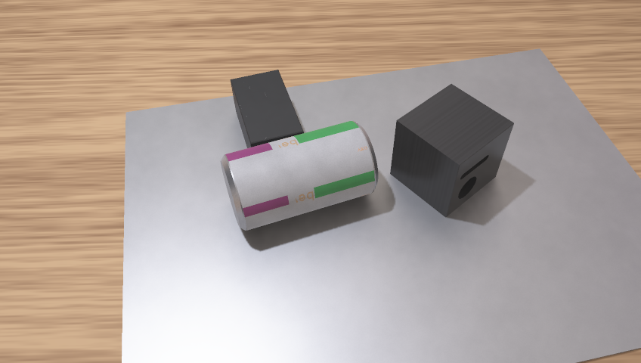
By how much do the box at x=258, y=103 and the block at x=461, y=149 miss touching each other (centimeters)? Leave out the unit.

8.0

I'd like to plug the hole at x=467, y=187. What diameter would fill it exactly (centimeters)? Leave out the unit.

2.3

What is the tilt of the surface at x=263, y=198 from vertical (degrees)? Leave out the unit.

32

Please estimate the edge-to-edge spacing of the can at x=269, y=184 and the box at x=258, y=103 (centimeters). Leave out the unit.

0.5

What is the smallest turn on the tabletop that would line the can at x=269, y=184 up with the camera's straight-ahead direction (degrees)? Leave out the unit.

71

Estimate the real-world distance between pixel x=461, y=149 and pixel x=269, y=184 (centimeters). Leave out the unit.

15.6

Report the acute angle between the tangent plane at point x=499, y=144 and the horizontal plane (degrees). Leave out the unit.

90

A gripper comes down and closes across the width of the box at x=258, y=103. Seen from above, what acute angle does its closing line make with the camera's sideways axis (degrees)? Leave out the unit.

16

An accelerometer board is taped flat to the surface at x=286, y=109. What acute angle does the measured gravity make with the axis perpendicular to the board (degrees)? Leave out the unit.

0

